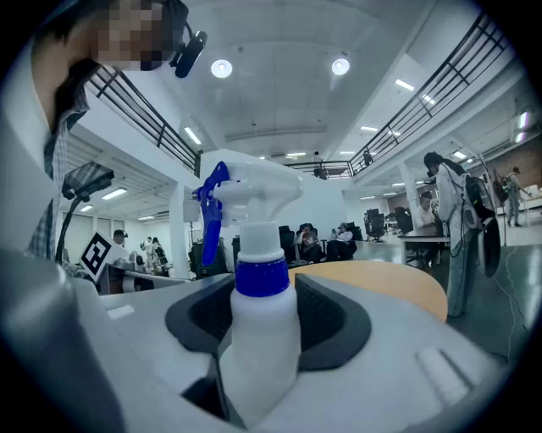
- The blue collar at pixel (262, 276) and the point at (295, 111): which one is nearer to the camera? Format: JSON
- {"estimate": "blue collar at pixel (262, 276)"}
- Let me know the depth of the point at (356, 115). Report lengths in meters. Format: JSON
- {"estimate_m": 2.747}
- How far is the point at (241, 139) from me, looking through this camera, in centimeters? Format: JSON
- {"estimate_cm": 438.9}
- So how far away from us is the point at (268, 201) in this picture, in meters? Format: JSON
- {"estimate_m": 0.082}
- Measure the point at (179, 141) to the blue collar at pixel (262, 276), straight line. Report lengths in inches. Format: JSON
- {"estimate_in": 136.8}
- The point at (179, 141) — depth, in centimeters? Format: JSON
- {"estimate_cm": 227.7}
